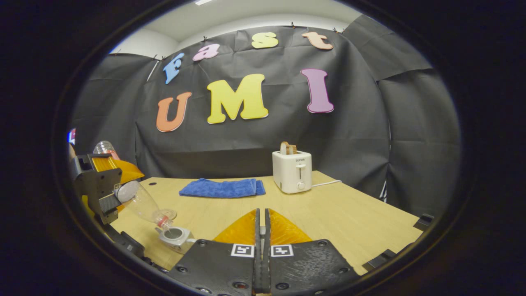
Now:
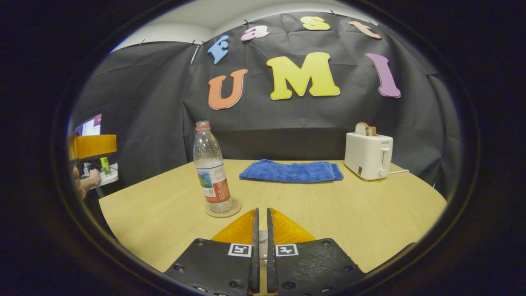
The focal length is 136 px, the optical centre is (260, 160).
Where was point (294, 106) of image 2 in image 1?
[227, 129]
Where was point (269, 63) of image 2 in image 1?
[209, 87]
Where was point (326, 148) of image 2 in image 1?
[257, 165]
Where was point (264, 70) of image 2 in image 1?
[204, 94]
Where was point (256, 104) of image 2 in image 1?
[195, 128]
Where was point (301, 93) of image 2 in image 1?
[233, 117]
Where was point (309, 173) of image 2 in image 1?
[234, 190]
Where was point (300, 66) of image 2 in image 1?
[235, 90]
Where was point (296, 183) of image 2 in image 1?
[222, 199]
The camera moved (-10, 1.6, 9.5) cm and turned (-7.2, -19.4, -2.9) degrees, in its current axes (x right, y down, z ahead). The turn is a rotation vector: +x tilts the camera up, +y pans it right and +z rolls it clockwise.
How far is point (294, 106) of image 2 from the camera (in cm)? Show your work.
Same point in image 1: (227, 129)
Lens distortion: too large to triangulate
Estimated depth ~ 63.0 cm
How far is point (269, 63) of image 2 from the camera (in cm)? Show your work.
Same point in image 1: (209, 87)
Lens distortion: too large to triangulate
Estimated depth ~ 59.7 cm
